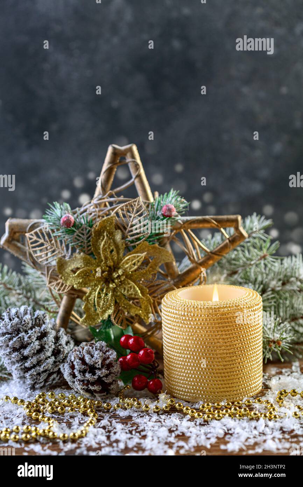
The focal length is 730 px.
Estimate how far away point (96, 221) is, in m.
0.548
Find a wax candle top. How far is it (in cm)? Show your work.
Location: (212, 293)
Endpoints: (178, 293), (249, 289)
Size in the image = √((249 − 178)² + (293 − 289)²) = 71 px
Actual size ≈ 5.2 cm
Distance from the camera = focal length × actual size / size in the image = 730 × 5.2 / 71 = 53.5 cm
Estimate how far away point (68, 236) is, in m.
0.541
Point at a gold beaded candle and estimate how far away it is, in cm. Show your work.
Location: (212, 343)
Endpoints: (211, 284), (213, 401)
Size in the image = √((213 − 211)² + (401 − 284)²) = 117 px
Actual size ≈ 7.8 cm
Distance from the camera = focal length × actual size / size in the image = 730 × 7.8 / 117 = 48.7 cm
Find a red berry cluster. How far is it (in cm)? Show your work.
Location: (139, 362)
Endpoints: (126, 334), (153, 393)
Size in the image = √((153 − 126)² + (393 − 334)²) = 65 px
Actual size ≈ 4.5 cm
Distance from the camera = focal length × actual size / size in the image = 730 × 4.5 / 65 = 50.5 cm
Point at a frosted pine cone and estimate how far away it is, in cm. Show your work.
Location: (92, 369)
Endpoints: (68, 355), (118, 384)
Size in the image = √((118 − 68)² + (384 − 355)²) = 58 px
Actual size ≈ 3.9 cm
Distance from the camera = focal length × actual size / size in the image = 730 × 3.9 / 58 = 49.1 cm
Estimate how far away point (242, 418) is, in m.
0.469
